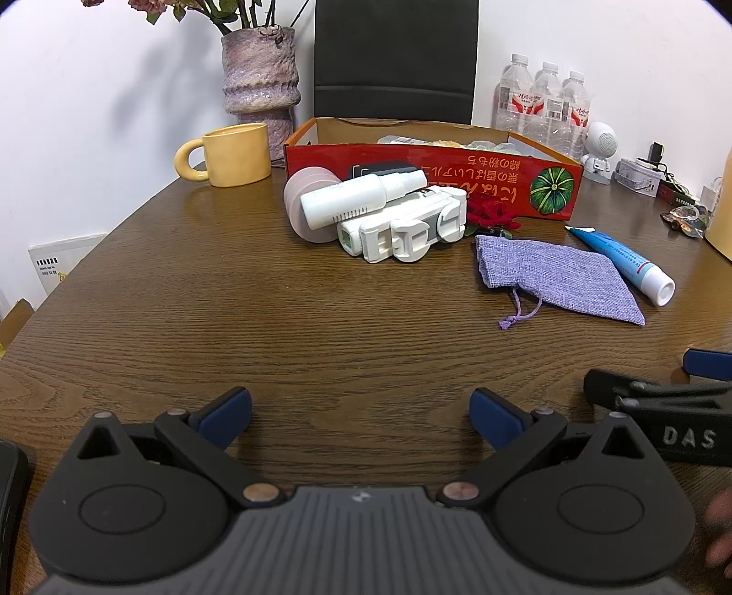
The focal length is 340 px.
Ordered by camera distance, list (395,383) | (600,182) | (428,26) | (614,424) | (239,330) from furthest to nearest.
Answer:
(600,182) → (428,26) → (239,330) → (395,383) → (614,424)

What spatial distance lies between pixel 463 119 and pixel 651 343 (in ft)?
1.430

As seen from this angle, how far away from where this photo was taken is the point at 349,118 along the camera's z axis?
1.536 feet

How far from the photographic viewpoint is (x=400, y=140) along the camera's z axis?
0.434 meters

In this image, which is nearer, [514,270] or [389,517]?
[389,517]

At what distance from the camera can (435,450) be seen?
0.445 ft

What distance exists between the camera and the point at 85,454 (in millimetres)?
60

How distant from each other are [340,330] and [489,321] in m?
0.092

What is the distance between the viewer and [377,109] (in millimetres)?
466

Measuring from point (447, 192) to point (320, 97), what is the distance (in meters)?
0.325

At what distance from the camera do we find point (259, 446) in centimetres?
13.6

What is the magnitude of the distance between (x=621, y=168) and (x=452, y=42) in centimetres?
51.1

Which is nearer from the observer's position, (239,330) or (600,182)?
(239,330)

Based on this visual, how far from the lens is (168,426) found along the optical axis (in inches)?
3.17

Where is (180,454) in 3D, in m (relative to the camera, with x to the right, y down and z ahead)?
(-0.046, 0.036, 0.071)

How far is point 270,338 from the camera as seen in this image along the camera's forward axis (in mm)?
190

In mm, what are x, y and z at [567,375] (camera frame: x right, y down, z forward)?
(115, 37, 166)

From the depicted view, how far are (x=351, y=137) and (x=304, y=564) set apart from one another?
0.538 metres

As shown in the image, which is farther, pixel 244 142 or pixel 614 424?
pixel 244 142

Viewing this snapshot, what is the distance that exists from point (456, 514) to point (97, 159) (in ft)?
3.013

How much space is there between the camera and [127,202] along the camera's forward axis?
65.0cm

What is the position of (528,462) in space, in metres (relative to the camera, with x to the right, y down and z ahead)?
(0.039, 0.036, 0.067)

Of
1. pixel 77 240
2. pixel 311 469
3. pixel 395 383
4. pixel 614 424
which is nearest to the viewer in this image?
pixel 614 424
